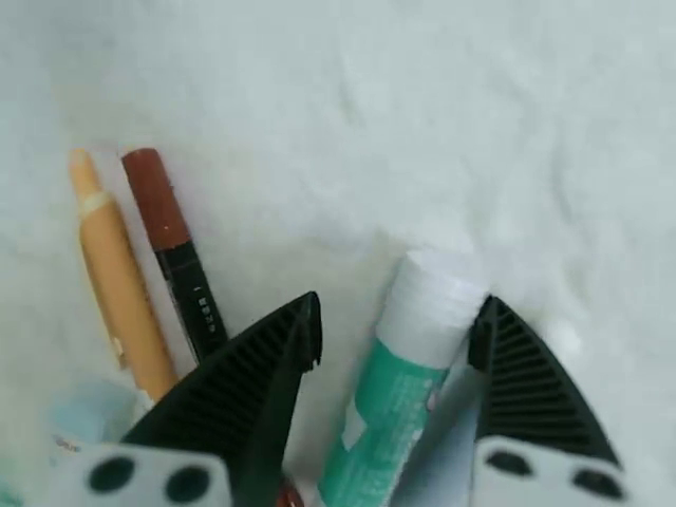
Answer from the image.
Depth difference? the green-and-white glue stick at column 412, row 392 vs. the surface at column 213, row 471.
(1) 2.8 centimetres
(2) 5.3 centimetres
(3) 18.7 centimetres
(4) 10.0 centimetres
2
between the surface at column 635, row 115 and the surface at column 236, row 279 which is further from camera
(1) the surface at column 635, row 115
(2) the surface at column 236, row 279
2
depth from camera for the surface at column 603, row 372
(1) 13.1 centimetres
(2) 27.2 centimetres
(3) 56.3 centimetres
1
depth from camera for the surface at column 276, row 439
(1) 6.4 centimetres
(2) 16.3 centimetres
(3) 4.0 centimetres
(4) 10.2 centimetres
4
